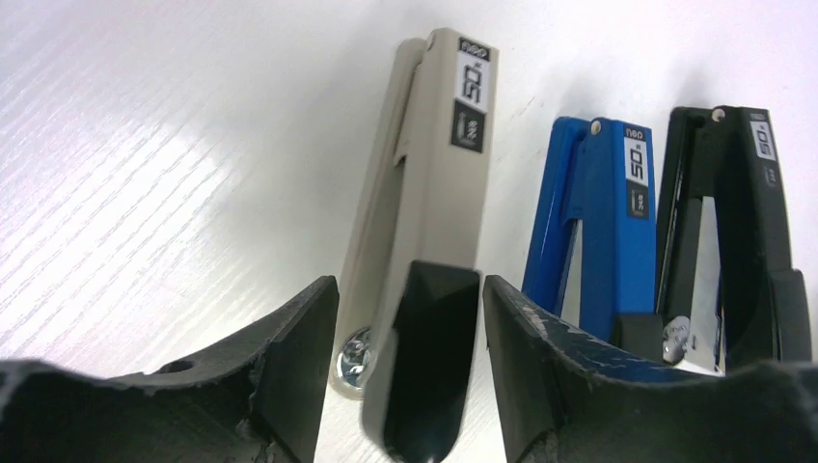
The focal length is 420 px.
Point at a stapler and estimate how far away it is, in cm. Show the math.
Pixel: (591, 251)
Opposite edges: (531, 239), (654, 239)
Span in the image = 654 − 531 = 123 px
Real span ≈ 5.3 cm
Depth = focal length × real span ÷ span in the image = 420 × 5.3 ÷ 123 = 18.1 cm
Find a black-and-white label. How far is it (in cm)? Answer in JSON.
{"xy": [473, 72], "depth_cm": 14.2}
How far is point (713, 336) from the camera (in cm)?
22.0
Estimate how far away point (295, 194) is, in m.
0.16
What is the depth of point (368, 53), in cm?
16.4
